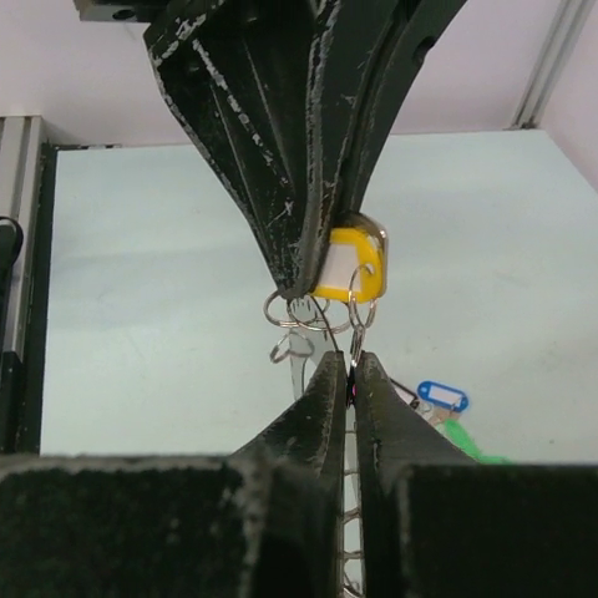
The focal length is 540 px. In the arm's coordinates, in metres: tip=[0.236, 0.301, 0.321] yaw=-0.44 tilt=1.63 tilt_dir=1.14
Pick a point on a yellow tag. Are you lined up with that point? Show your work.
Yellow tag: at (354, 270)
Spot straight below the gripper: below the picture
Error right in the picture ≈ -0.002 m
Error up in the picture ≈ 0.023 m
Picture right, in the arm's axes = (cos(yaw), sin(yaw)) = (cos(-0.44), sin(-0.44)) = (0.905, -0.426)
Picture up, in the arm's axes = (-sin(yaw), cos(yaw)) = (0.426, 0.905)
Move = error right × picture right + error up × picture up = -0.002 × (0.905, -0.426) + 0.023 × (0.426, 0.905) = (0.008, 0.022) m
New position = tip + move = (0.236, 0.301) + (0.008, 0.022) = (0.244, 0.323) m
Length of the move = √(0.008² + 0.022²) = 0.023 m
Lined up (within 0.02 m)? 0.023 ≥ 0.02, so no
